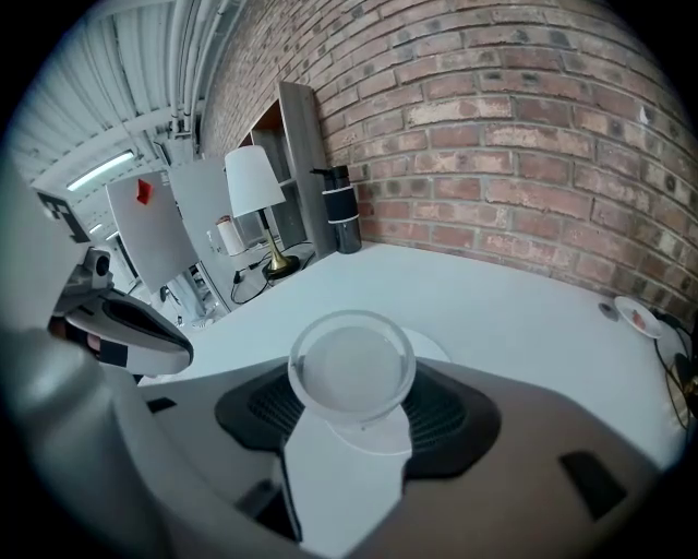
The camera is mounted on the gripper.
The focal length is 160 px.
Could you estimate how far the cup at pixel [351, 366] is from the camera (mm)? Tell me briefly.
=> It's roughly 73 millimetres from the lens.
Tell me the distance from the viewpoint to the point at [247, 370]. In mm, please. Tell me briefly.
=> 63 millimetres or so.
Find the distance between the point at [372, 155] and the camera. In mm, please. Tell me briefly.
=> Its depth is about 394 millimetres.
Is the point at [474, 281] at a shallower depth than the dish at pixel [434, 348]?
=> No
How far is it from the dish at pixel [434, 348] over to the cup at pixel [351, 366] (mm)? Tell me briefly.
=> Estimated: 154 millimetres.
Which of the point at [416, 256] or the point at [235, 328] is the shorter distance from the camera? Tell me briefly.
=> The point at [235, 328].
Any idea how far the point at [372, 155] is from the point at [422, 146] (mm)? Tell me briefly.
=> It's about 144 millimetres.
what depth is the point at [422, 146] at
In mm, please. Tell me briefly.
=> Depth: 304 millimetres.
